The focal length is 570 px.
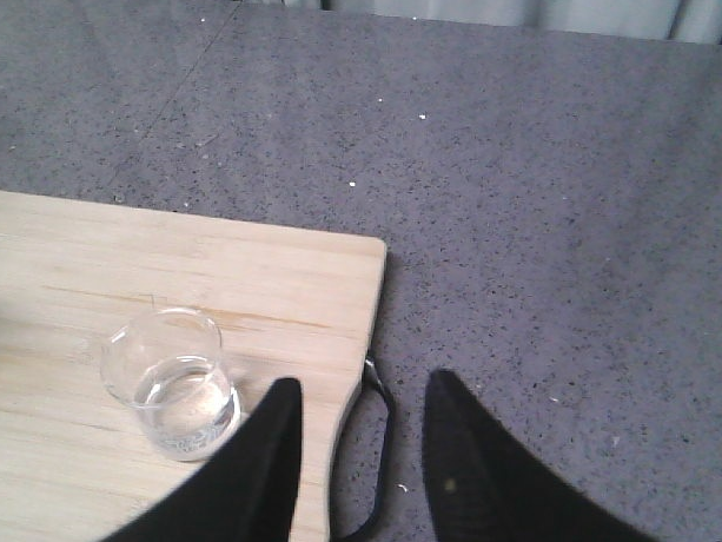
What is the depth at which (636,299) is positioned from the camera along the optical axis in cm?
35.2

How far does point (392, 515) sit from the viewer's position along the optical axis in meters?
0.273

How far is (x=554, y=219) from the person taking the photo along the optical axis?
0.397 meters

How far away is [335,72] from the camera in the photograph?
521mm

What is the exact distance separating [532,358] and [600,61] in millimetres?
335

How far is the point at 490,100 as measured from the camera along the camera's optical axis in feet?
1.605

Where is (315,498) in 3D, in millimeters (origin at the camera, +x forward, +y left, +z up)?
(260, 20, -101)

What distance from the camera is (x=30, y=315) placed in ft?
1.086

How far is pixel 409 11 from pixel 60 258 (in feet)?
1.370

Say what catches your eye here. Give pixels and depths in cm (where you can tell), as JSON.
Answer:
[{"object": "black loop handle", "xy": [370, 460], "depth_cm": 29.0}, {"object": "beaker", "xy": [171, 384]}]

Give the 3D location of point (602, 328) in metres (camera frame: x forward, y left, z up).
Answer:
(0.339, -0.142, -0.033)

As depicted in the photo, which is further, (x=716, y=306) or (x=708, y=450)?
(x=716, y=306)

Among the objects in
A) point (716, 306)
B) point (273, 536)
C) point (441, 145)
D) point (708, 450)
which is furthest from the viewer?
point (441, 145)

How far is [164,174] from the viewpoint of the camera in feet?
1.421

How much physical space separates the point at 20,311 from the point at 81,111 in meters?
0.223

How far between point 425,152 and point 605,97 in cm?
17.3

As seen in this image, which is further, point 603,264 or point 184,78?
point 184,78

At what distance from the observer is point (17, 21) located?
0.588 m
